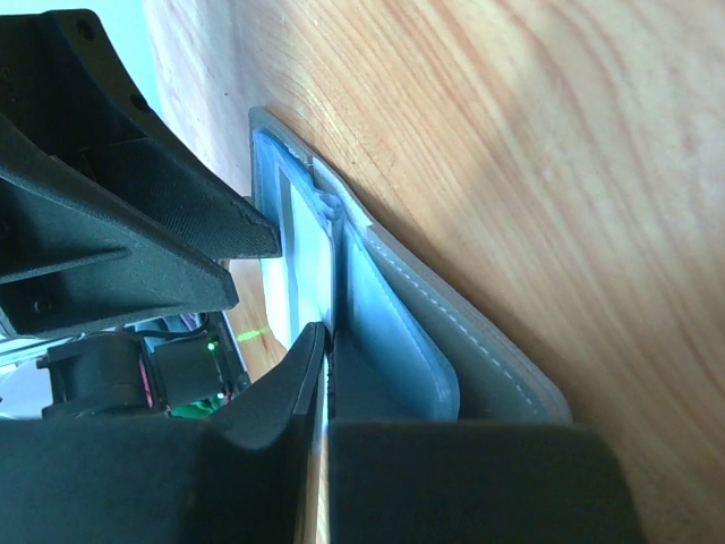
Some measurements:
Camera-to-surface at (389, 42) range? Its depth is about 3.8 in.
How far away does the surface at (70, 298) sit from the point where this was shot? I'd estimate 6.6 in.
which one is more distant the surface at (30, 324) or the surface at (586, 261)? The farther one is the surface at (30, 324).
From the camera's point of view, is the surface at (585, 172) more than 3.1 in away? No
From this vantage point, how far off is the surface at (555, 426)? Looks like 1.3 in.
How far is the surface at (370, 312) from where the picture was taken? Approximately 4.7 in.
